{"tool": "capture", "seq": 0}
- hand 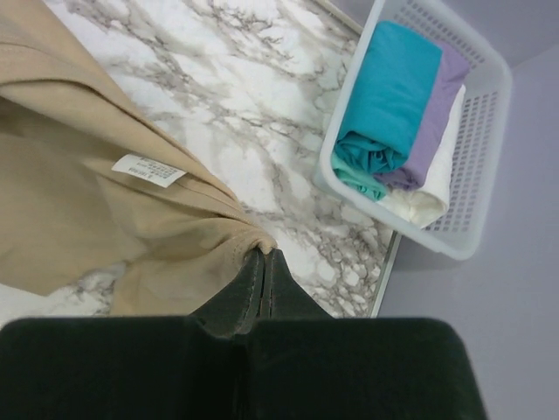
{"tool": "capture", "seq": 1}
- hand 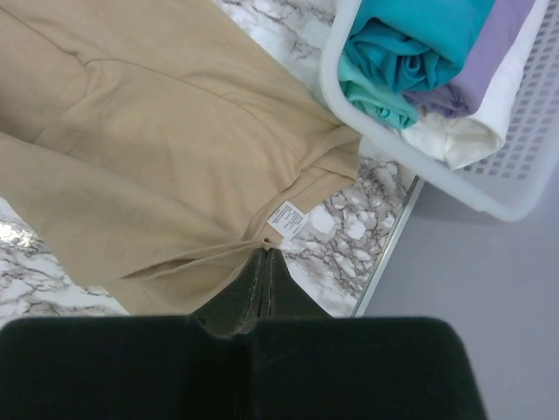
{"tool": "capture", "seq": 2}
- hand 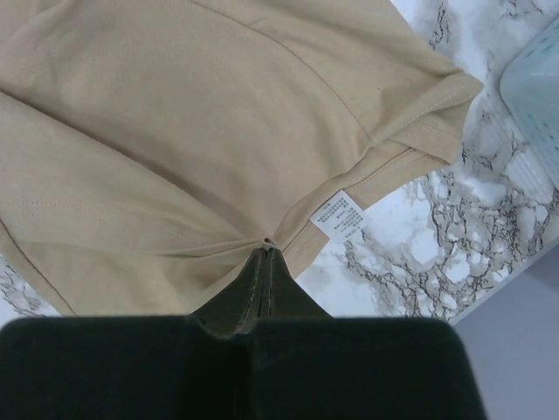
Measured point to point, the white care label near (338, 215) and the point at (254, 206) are 59 millimeters apart.
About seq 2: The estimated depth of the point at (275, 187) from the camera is 227 millimeters.
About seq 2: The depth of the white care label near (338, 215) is 236 millimeters.
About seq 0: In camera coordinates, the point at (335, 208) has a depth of 508 millimeters.
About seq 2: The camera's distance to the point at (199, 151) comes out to 213 millimeters.
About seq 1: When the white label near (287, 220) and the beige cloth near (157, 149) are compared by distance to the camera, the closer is the beige cloth.
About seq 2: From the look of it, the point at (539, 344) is 305 millimeters from the camera.
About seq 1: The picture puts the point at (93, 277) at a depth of 266 millimeters.
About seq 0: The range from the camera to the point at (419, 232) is 428 millimeters.
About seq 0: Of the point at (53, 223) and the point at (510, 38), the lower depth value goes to the point at (53, 223).
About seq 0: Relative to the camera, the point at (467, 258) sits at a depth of 455 millimeters.
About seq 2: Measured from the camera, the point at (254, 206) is 229 millimeters away.
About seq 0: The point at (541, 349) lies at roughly 346 millimeters from the camera.
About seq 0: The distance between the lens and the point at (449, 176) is 511 millimeters.
